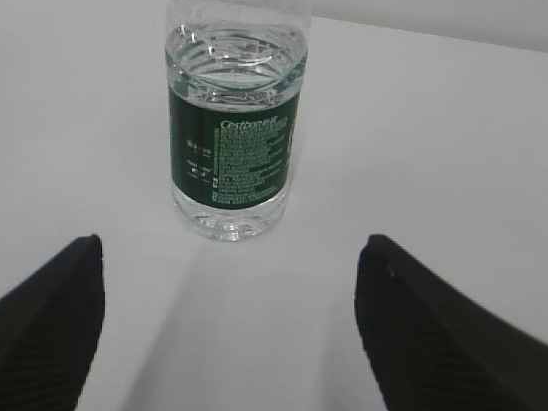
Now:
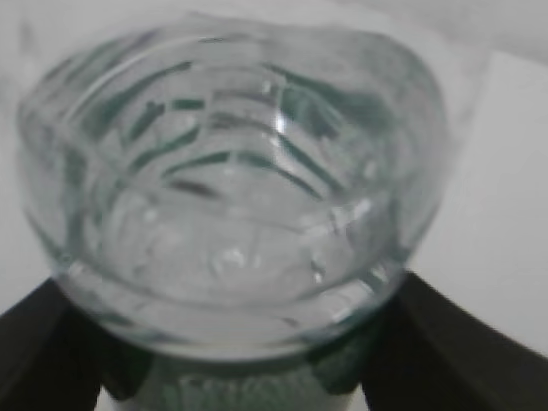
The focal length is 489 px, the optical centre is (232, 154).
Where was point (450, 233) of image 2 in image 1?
[328, 114]
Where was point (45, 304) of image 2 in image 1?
on the gripper
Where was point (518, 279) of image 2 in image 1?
[371, 130]
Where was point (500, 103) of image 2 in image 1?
[356, 44]
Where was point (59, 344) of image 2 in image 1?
on the gripper
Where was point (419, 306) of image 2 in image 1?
on the gripper
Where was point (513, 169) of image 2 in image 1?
[366, 78]
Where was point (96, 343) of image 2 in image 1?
on the gripper
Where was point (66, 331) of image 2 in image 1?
on the gripper
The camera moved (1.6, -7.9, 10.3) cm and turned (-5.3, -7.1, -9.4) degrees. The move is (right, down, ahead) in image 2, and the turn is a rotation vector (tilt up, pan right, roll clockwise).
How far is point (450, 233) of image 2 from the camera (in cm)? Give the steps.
In image 1: (328, 114)
Lens distortion: small
Without the rotation = (328, 114) rotated by (5.3, 7.1, 9.4) degrees = (403, 88)
Parallax in y = 88 - 233 = -145 px
Pixels from centre = 88 - 154 = -66 px
Depth = (focal length × move down - pixels from centre × move ahead) / parallax = (489 × (-7.9) - (-66) × 10.3) / (-145) = (-3863.1 - (-679.8)) / (-145) = -3183.3 / (-145) = 22.0 cm
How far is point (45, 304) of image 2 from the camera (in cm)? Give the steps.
In image 1: it moves with the camera, so can't triangulate
Depth by eye ≈ 8.6 cm
